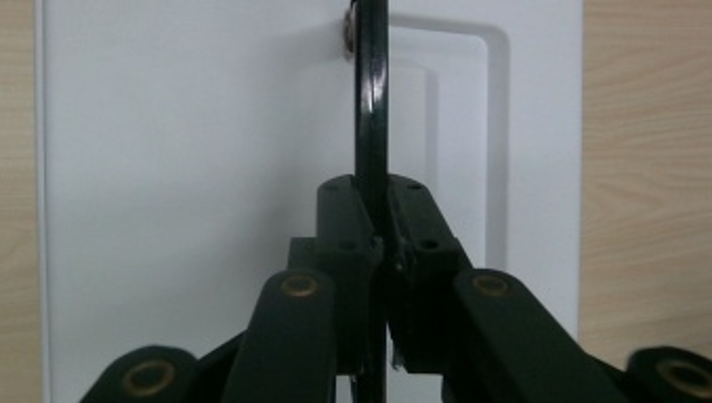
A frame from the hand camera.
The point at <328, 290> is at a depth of 0.073 metres.
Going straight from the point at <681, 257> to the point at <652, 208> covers 0.056 metres.
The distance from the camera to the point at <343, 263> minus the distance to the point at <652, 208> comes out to -0.335 metres.
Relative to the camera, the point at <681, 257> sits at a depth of 0.429 metres.
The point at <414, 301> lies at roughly 0.082 metres from the camera.
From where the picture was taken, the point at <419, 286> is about 0.081 metres away.
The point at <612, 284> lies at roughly 0.406 metres from the camera.
